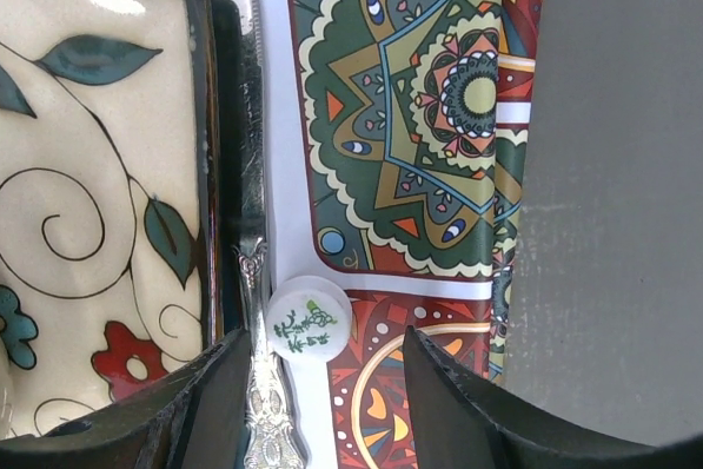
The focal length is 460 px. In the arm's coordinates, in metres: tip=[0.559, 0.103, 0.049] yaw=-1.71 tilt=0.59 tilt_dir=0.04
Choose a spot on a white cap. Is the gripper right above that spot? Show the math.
White cap: pixel (307, 321)
Going straight down, the gripper lands at: (329, 328)
Error right in the image ≈ -0.007 m
Error up in the image ≈ 0.002 m
Image right, in the arm's axes = (cos(yaw), sin(yaw)) = (cos(-1.71), sin(-1.71)) = (-0.139, -0.990)
Image up, in the arm's axes = (-sin(yaw), cos(yaw)) = (0.990, -0.139)
Move = error right × image right + error up × image up = -0.007 × (-0.139, -0.990) + 0.002 × (0.990, -0.139) = (0.003, 0.007) m
New position = tip + move = (0.559, 0.103) + (0.003, 0.007) = (0.562, 0.110) m
Distance to move = √(0.003² + 0.007²) = 0.008 m
Lined up (within 0.02 m)? 0.008 < 0.02, so yes
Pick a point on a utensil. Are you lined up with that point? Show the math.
Utensil: pixel (273, 460)
Going straight down, the gripper lands at: (329, 328)
Error right in the image ≈ -0.024 m
Error up in the image ≈ -0.066 m
Image right, in the arm's axes = (cos(yaw), sin(yaw)) = (cos(-1.71), sin(-1.71)) = (-0.139, -0.990)
Image up, in the arm's axes = (-sin(yaw), cos(yaw)) = (0.990, -0.139)
Move = error right × image right + error up × image up = -0.024 × (-0.139, -0.990) + (-0.066) × (0.990, -0.139) = (-0.062, 0.033) m
New position = tip + move = (0.559, 0.103) + (-0.062, 0.033) = (0.497, 0.136) m
Distance to move = √((-0.062)² + 0.033²) = 0.070 m
Lined up (within 0.02 m)? 0.070 ≥ 0.02, so no
